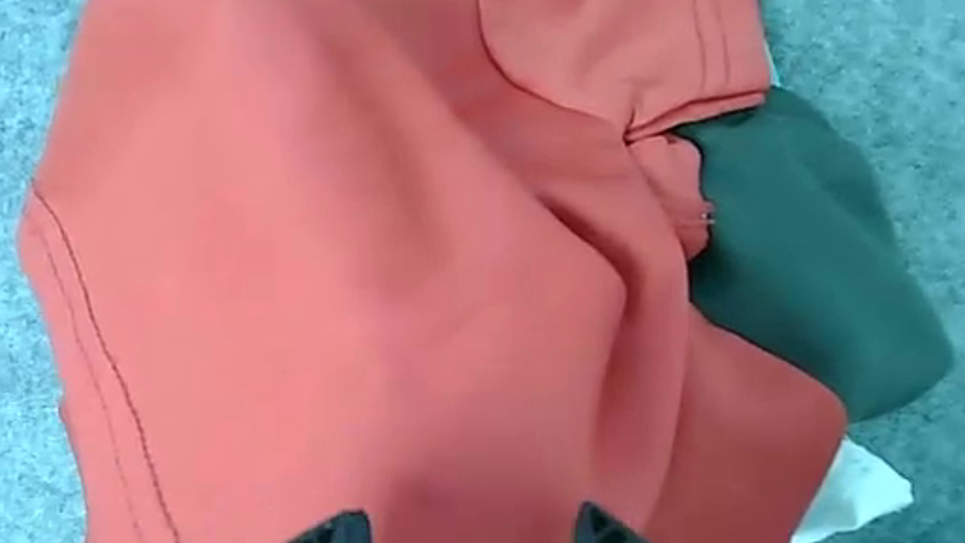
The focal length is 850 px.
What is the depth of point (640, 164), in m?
0.184
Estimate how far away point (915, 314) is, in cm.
18.5
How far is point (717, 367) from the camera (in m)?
0.170
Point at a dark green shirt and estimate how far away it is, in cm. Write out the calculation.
Pixel: (804, 245)
Edges: (728, 116), (865, 419)
Size in the image = √((865 - 728)² + (419 - 116)²) = 333 px
Physical size ≈ 7.9 cm
Depth = focal length × physical size / size in the image = 850 × 7.9 / 333 = 20.2 cm
